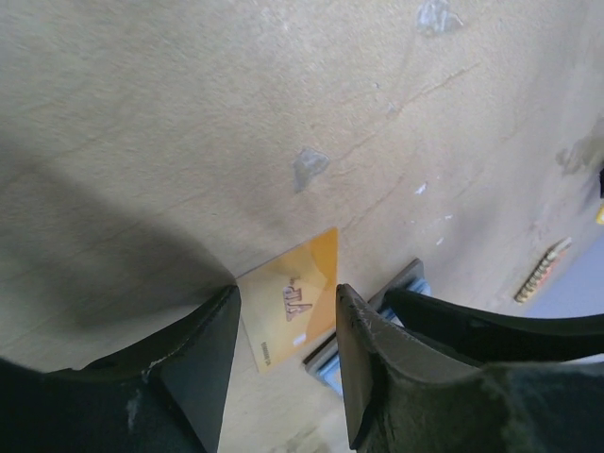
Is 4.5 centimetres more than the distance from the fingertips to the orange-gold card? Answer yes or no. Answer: Yes.
